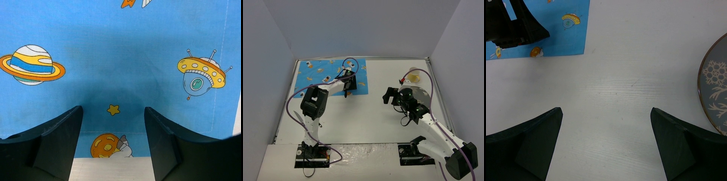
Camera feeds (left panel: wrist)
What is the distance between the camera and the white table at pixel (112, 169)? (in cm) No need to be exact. 17 centimeters.
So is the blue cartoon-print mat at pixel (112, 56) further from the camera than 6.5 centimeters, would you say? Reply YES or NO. YES.
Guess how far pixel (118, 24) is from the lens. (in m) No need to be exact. 0.13 meters.
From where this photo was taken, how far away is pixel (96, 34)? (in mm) 134 millimeters.
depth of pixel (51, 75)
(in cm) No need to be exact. 14 centimeters.
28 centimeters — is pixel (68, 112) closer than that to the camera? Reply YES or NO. YES.
